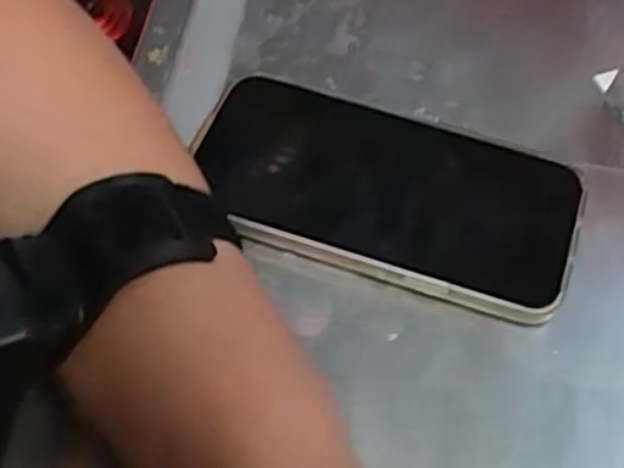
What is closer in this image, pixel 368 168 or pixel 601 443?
pixel 601 443

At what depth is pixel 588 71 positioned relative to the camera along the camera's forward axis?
1.220 feet

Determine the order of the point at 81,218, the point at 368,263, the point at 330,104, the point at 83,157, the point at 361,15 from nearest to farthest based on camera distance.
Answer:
the point at 81,218
the point at 83,157
the point at 368,263
the point at 330,104
the point at 361,15

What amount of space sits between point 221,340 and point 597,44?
10.26 inches

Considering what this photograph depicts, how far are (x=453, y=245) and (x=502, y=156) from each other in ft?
0.180

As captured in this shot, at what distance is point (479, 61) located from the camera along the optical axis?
1.255ft

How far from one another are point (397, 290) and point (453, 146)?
6.9cm

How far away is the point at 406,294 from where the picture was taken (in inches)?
12.23

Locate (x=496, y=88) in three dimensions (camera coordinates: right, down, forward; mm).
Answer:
(88, -69, 372)

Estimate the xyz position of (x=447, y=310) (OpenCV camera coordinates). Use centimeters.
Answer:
(5.3, 3.0, 30.8)

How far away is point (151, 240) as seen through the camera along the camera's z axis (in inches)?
9.23

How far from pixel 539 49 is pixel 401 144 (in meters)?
0.108

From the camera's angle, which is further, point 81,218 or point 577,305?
point 577,305

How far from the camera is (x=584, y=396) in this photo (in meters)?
0.281

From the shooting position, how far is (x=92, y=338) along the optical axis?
0.232 m

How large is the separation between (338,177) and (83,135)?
0.329ft

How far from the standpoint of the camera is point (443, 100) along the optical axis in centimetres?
36.2

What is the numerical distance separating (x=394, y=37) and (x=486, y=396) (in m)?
0.181

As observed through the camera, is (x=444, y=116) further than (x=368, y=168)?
Yes

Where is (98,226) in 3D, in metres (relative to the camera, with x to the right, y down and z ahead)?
(-0.061, -0.003, 0.239)

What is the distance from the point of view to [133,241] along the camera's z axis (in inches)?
9.25

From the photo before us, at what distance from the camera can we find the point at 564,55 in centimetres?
38.4

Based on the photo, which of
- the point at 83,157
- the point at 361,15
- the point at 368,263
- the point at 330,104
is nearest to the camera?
the point at 83,157
